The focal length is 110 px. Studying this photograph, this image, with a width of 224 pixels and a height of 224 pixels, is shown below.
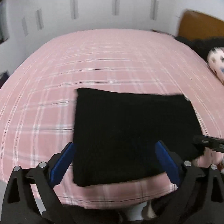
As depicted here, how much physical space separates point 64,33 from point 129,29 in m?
1.35

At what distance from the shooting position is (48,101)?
310mm

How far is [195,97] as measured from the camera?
32.9 centimetres

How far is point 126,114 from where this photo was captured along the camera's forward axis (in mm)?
274

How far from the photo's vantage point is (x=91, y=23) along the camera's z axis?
4.764ft

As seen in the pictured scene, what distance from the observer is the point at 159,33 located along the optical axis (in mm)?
1078

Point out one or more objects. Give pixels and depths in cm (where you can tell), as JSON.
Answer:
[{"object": "black pants", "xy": [129, 130], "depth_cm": 24.6}, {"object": "wooden headboard", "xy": [219, 25]}, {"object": "pink plaid bed", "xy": [98, 60], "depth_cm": 46.3}]

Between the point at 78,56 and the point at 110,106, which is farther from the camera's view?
the point at 78,56

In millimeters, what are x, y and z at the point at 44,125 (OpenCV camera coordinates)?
(-192, 37, 257)

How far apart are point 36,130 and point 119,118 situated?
239 millimetres

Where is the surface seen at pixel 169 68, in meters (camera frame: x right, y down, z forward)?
(0.282, -0.218, 0.446)

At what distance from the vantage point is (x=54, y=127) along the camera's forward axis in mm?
254

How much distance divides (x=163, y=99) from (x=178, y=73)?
24.5 centimetres

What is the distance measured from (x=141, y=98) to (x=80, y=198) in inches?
11.95

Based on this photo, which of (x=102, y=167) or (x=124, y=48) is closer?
(x=102, y=167)

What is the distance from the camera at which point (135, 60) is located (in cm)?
46.4

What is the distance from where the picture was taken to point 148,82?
0.36 m

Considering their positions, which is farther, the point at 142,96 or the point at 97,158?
the point at 142,96
